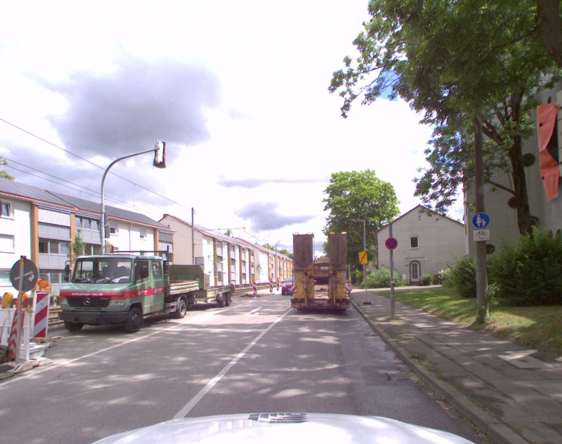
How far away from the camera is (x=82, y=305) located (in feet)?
31.4

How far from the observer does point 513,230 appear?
81.8 feet

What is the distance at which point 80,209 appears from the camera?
113ft

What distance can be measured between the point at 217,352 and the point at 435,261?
36.2 meters

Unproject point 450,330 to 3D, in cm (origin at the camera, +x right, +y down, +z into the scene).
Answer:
(431, 273, 880)

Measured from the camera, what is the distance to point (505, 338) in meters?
7.21

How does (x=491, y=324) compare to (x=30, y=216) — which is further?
(x=30, y=216)

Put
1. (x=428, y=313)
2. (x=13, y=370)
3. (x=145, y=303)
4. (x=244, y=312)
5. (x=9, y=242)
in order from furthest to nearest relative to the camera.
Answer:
1. (x=9, y=242)
2. (x=244, y=312)
3. (x=428, y=313)
4. (x=145, y=303)
5. (x=13, y=370)

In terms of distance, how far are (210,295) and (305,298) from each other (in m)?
5.45

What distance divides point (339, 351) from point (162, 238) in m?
41.5

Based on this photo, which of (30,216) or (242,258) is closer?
(30,216)

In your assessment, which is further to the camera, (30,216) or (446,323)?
(30,216)

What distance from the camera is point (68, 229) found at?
32.2m

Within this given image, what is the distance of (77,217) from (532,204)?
37.2 m

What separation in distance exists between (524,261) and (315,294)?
304 inches

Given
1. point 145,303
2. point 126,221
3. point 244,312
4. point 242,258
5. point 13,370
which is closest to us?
point 13,370

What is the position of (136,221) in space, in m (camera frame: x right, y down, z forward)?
(-16.90, 0.10, 41.66)

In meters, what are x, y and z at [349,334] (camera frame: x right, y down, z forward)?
(1.89, 3.08, 9.54)

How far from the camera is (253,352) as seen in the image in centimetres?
710

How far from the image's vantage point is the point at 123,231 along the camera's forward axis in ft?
129

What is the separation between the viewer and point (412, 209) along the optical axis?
3992 centimetres

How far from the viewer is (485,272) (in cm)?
1418

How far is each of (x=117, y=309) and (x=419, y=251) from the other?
3552 cm
